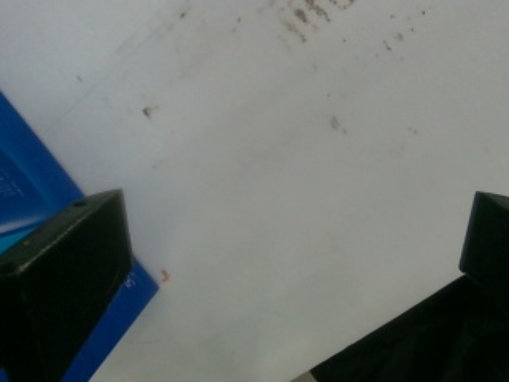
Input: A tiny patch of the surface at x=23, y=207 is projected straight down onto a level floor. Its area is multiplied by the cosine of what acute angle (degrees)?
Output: 89°
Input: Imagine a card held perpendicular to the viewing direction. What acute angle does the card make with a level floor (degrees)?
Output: 12°
